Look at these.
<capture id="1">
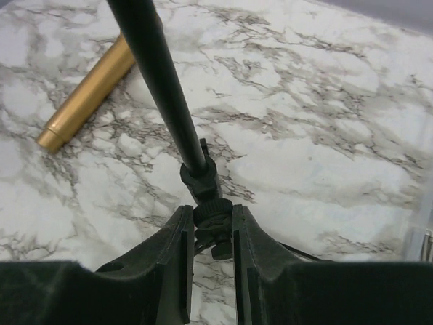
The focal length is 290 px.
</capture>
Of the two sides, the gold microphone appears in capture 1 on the left.
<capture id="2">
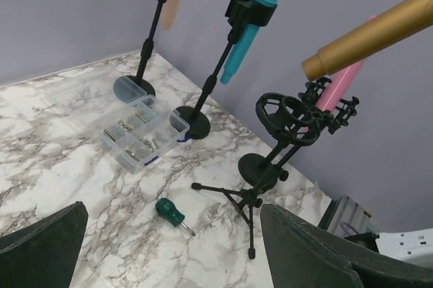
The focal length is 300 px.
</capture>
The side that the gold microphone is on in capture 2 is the right.
